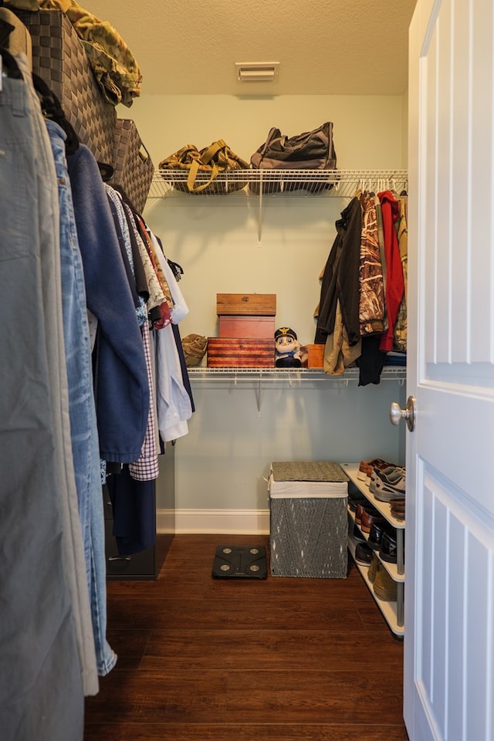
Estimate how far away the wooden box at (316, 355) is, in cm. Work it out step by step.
Edges: (315, 344), (315, 369)
Actual span across the view ≈ 12.9 cm
Apparent span = 369 - 344 = 25 px
Focal length ≈ 380 px
Depth = focal length × actual span / apparent span = 380 × 12.9 / 25 = 196.1 cm
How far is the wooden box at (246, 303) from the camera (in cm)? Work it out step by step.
Edges: (216, 304), (276, 305)
Actual span across the view ≈ 31.3 cm
Apparent span = √((276 - 216)² + (305 - 304)²) = 60 px
Depth = focal length × actual span / apparent span = 380 × 31.3 / 60 = 198.2 cm
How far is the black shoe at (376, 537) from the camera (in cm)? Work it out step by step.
Edges: (380, 521), (372, 549)
Actual span across the view ≈ 13.1 cm
Apparent span = √((380 - 372)² + (549 - 521)²) = 29 px
Depth = focal length × actual span / apparent span = 380 × 13.1 / 29 = 171.7 cm
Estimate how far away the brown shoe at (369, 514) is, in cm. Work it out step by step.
Edges: (361, 503), (361, 529)
Actual span across the view ≈ 12.8 cm
Apparent span = 529 - 503 = 26 px
Depth = focal length × actual span / apparent span = 380 × 12.8 / 26 = 187.1 cm
